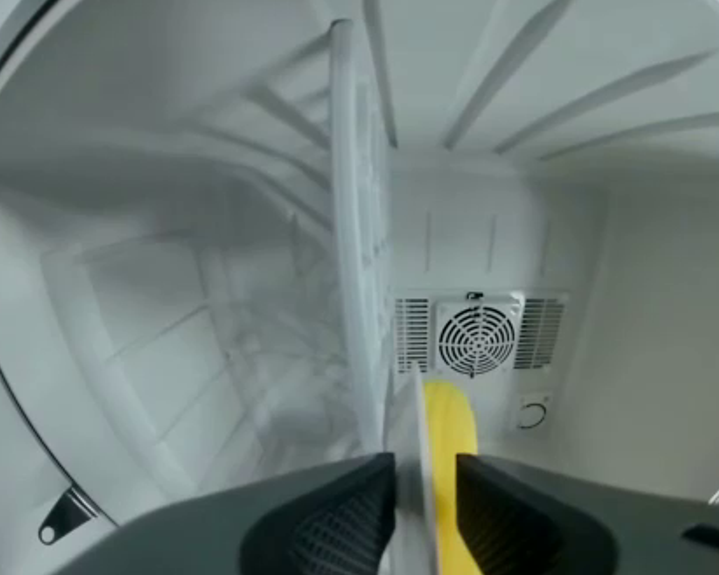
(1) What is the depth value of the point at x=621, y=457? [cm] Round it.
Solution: 14 cm.
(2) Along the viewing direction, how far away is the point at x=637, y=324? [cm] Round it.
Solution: 15 cm.
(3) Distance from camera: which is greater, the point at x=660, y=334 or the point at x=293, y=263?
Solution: The point at x=293, y=263.
